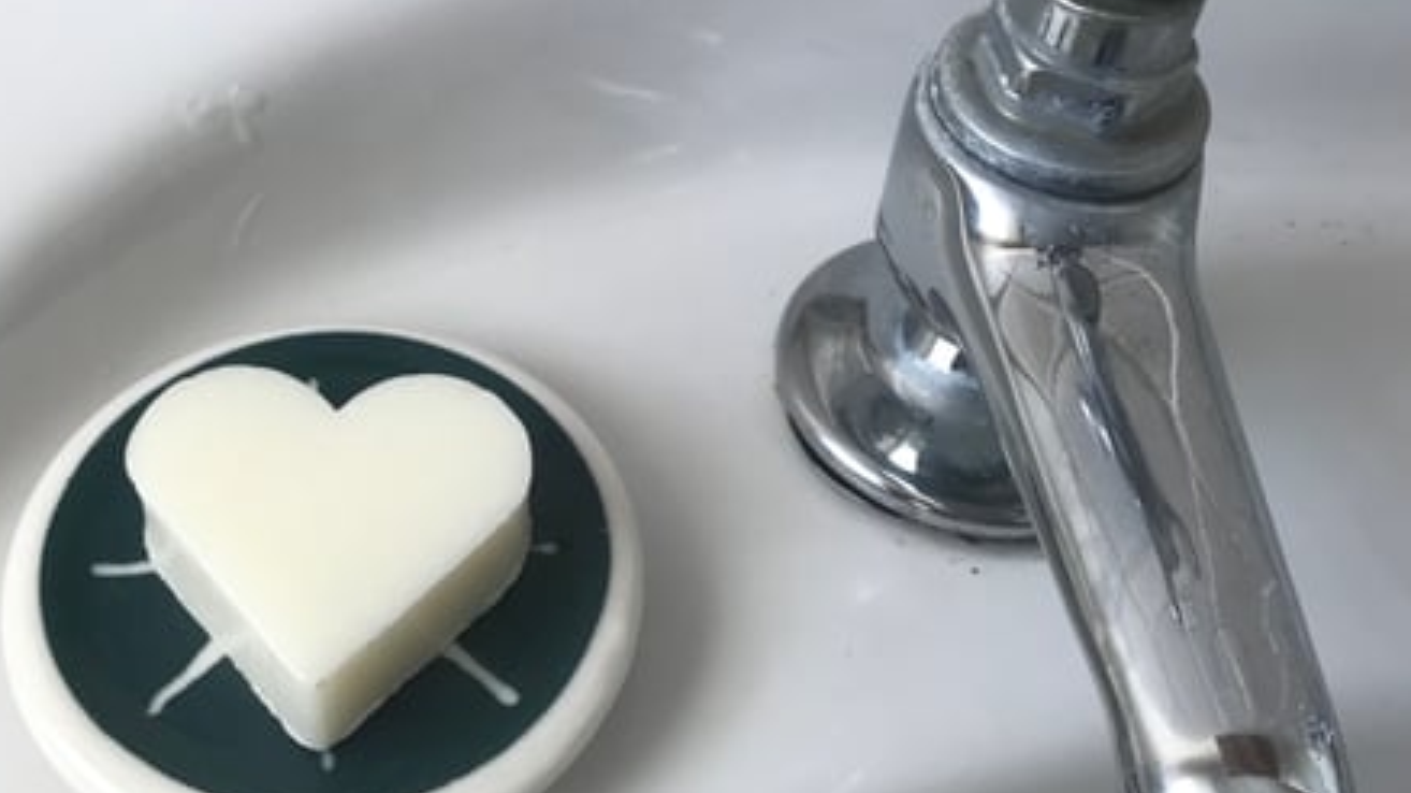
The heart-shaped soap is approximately 55mm in width.
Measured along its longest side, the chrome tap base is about 51mm.
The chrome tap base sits 516mm from the camera.
